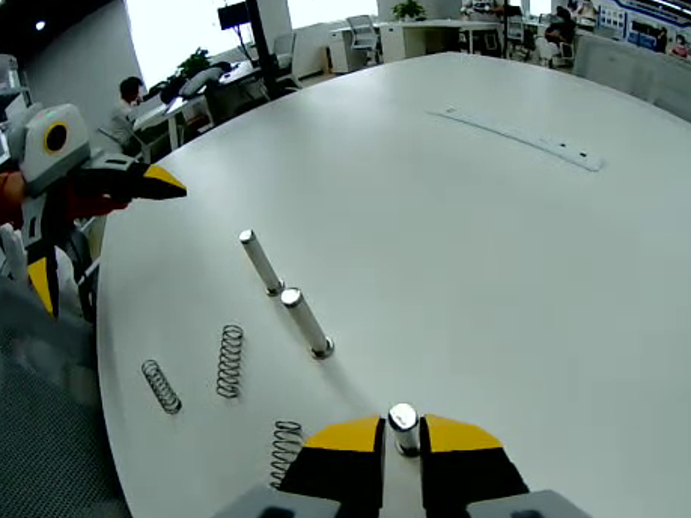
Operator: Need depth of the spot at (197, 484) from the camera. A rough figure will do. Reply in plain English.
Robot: Around 15 cm.
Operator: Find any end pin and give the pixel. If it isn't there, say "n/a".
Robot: (402, 419)
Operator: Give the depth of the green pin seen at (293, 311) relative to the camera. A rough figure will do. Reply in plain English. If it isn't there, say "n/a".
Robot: n/a
